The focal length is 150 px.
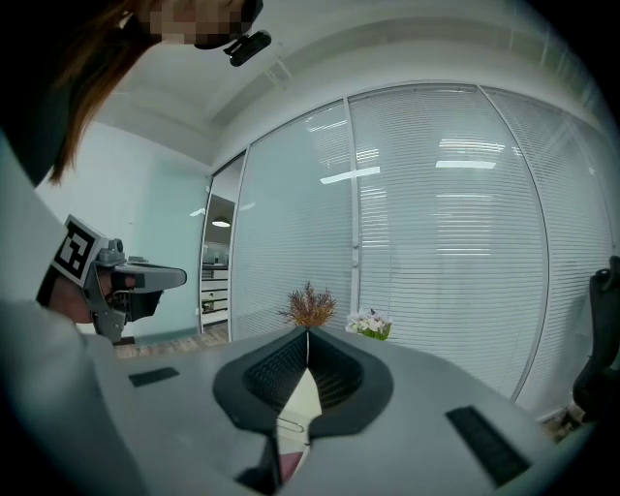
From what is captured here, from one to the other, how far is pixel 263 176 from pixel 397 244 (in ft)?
3.684

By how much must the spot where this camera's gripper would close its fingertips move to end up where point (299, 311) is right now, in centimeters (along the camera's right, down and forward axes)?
(-3.4, 18.0, 44.9)

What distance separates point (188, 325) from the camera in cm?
147.1

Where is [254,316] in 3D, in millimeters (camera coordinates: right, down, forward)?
(-428, 490, 1034)

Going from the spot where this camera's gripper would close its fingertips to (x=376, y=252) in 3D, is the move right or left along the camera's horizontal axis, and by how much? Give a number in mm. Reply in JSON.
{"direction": "right", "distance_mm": 321}

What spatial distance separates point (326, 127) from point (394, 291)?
1.153 meters

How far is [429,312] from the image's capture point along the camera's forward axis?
512 mm

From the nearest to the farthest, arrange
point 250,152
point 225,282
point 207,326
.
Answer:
point 250,152
point 207,326
point 225,282

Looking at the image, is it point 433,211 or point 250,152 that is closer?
point 433,211

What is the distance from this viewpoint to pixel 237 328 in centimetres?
113.5

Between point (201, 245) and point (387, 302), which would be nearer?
point (387, 302)

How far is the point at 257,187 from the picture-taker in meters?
1.160

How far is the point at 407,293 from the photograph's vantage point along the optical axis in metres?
0.574

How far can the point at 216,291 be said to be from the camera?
2.179 m

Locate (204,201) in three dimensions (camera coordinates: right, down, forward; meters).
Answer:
(-1.471, -0.719, 1.734)

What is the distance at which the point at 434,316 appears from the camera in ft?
1.632

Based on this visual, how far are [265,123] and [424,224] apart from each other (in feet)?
5.808

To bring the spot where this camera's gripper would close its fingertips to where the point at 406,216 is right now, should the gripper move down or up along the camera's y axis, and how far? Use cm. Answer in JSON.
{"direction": "up", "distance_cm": 22.1}

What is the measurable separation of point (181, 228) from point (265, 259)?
143.4 centimetres

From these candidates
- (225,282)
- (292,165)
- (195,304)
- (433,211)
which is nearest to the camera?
(433,211)

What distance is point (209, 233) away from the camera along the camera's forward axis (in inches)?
100.94

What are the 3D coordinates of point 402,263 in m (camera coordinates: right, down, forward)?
(0.417, 0.053, 0.599)

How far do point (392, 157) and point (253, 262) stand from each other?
1.140m

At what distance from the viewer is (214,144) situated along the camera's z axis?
1843mm

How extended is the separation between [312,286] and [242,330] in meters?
0.804

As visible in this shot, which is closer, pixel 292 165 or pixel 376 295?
pixel 376 295

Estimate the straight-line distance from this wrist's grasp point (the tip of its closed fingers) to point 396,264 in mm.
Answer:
644
